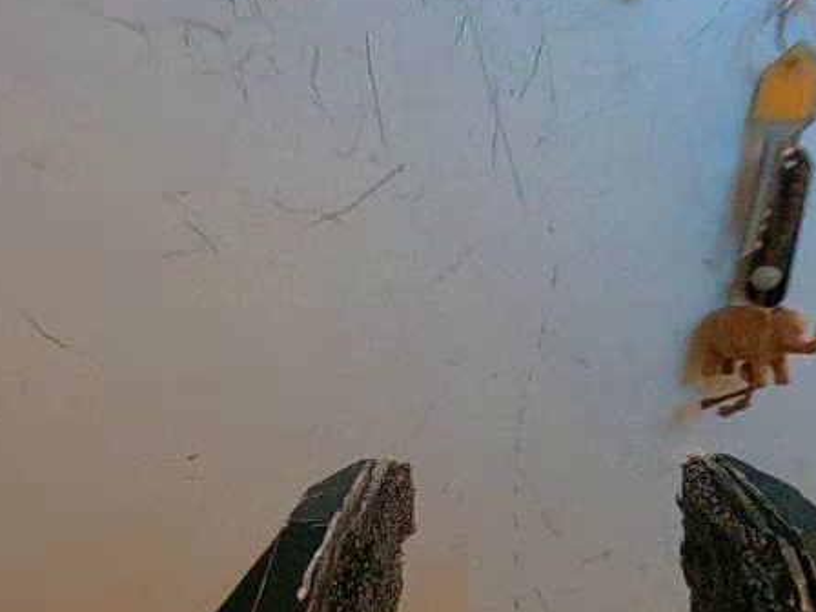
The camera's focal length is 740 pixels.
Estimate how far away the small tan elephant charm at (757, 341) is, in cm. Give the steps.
Physical size ≈ 2.0 cm
Opposite edges: (736, 307), (784, 384)
Size in the image = √((784 - 736)² + (384 - 307)²) = 91 px
Distance from the camera = focal length × physical size / size in the image = 740 × 2.0 / 91 = 16.3 cm
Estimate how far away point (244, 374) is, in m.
0.162
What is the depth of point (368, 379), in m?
0.167
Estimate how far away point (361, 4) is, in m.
0.138
